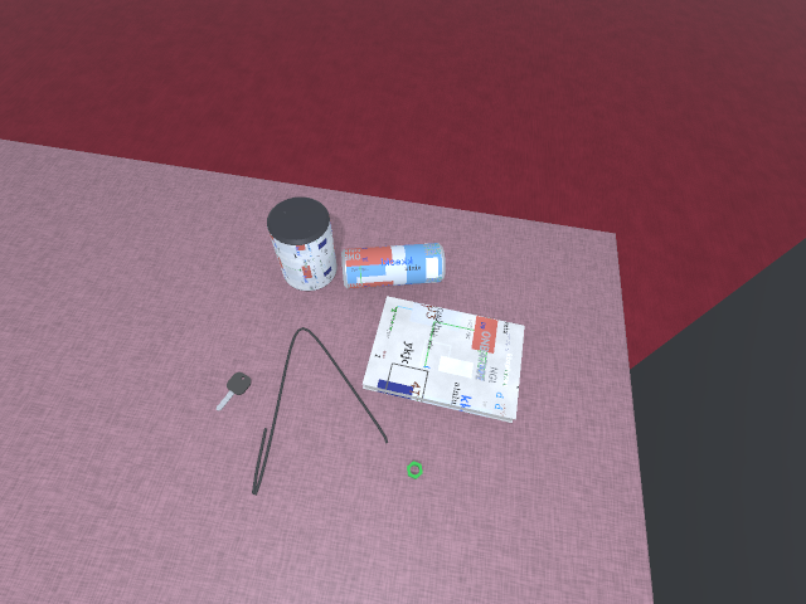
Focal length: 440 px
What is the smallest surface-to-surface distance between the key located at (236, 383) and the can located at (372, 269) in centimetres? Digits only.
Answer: 16.4
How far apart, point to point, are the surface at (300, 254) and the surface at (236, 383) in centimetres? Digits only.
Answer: 17.2
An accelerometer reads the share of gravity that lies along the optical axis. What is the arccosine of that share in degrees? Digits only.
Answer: 30
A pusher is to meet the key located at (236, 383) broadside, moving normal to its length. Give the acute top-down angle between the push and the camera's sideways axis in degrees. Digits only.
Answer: 26
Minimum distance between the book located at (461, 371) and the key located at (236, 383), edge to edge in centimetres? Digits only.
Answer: 13.4
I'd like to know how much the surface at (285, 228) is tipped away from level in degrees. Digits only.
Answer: 0
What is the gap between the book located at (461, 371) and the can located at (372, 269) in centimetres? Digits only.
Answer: 1.5
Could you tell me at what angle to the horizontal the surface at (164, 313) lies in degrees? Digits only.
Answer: 0
